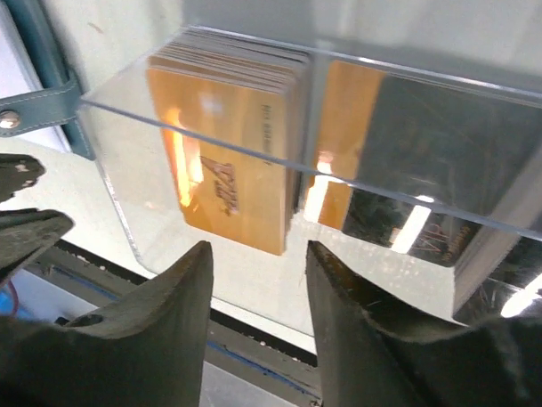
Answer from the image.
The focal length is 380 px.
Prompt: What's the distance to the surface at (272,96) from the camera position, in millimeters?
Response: Approximately 123mm

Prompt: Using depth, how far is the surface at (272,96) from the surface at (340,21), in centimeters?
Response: Approximately 3.7cm

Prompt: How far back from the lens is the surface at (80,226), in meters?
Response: Approximately 0.338m

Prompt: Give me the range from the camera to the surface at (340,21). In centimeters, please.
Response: Approximately 13.0cm

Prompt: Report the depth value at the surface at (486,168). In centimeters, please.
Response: Approximately 14.3cm

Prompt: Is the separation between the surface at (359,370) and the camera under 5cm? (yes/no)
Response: No

